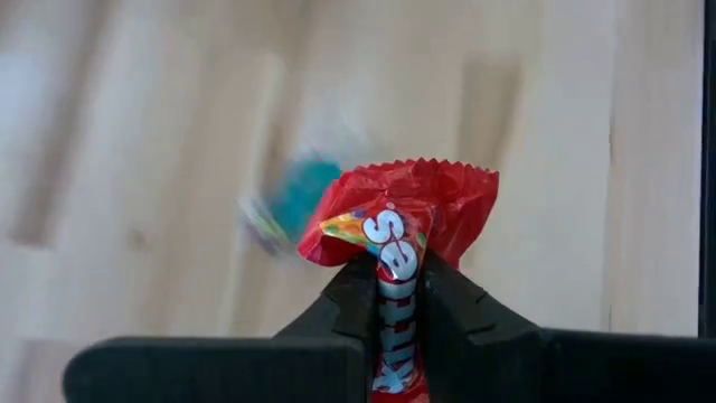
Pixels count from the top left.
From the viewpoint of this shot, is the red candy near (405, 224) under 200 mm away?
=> yes
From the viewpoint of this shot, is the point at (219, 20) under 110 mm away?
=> no
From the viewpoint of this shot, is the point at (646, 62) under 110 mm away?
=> no
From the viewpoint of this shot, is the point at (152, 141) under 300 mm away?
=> yes
